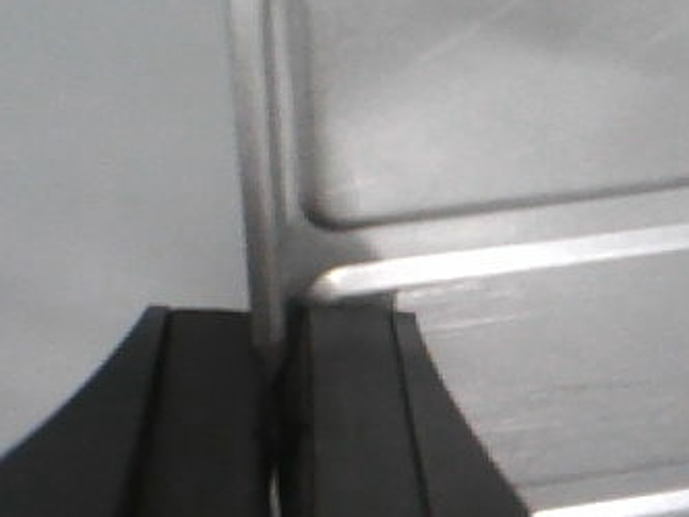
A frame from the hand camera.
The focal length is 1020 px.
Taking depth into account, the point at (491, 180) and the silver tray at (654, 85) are 2.3 cm apart.
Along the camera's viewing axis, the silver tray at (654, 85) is 13.1 cm out.
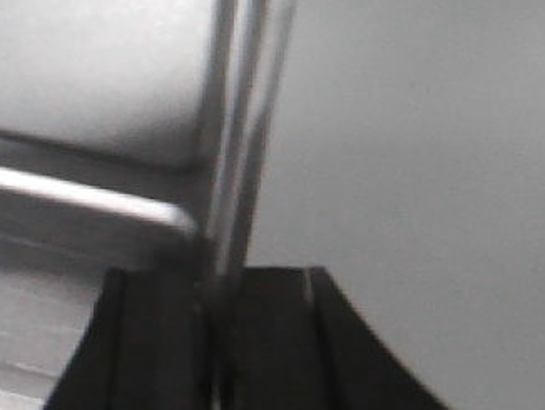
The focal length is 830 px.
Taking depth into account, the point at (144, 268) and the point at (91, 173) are 1.7 cm apart.
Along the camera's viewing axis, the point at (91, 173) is 12.4 cm out.
